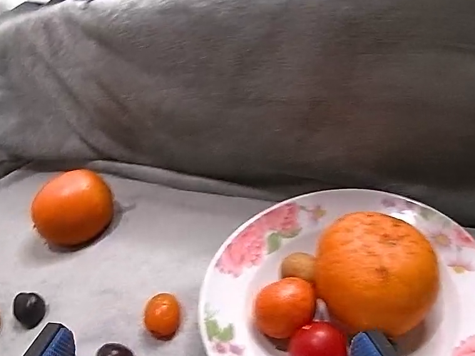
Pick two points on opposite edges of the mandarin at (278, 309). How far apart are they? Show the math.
Physical span: about 3.9 cm
Endpoints: (256, 328), (311, 284)
Apparent span = sqrt((311 - 256)^2 + (328 - 284)^2) = 70 px
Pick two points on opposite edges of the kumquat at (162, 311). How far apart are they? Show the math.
Physical span: about 2.9 cm
Endpoints: (162, 293), (162, 338)
Apparent span = 338 - 293 = 45 px
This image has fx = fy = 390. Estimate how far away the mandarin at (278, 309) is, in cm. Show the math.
Depth = focal length * physical span / apparent span = 390 * 3.9 / 70 = 21.7 cm
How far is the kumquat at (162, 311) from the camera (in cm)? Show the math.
Depth = focal length * physical span / apparent span = 390 * 2.9 / 45 = 25.1 cm
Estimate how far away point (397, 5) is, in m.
0.183
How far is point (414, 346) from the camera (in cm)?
19.3
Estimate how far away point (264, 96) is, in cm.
26.2
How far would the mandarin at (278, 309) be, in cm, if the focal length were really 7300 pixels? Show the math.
Depth = focal length * physical span / apparent span = 7300 * 3.9 / 70 = 406.7 cm
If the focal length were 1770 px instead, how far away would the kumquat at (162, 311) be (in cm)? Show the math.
Depth = focal length * physical span / apparent span = 1770 * 2.9 / 45 = 114.1 cm
